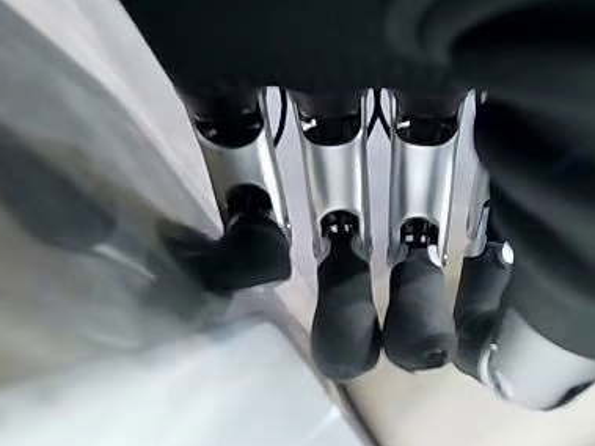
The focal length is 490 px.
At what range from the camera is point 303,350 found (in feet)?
0.47

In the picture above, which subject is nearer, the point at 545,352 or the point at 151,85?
the point at 545,352

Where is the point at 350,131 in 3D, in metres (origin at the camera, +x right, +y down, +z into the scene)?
(0.013, -0.022, 0.124)

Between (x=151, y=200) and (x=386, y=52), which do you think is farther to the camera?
(x=151, y=200)

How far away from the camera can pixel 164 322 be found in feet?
0.31

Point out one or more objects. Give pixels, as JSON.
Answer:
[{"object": "cup", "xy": [581, 418]}]

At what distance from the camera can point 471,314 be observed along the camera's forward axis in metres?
0.12

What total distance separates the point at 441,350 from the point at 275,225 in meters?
0.05

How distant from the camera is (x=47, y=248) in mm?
82

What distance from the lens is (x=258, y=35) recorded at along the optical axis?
0.255 feet

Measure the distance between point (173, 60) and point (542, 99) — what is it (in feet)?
0.19

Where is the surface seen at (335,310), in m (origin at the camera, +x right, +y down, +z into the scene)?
(0.009, 0.023, 0.124)

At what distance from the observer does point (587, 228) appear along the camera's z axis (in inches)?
2.25

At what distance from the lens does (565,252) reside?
0.207 feet

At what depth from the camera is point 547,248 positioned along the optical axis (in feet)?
0.22

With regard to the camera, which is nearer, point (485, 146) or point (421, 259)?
point (485, 146)

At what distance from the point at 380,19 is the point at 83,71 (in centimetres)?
8.7

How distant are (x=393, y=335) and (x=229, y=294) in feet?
0.14
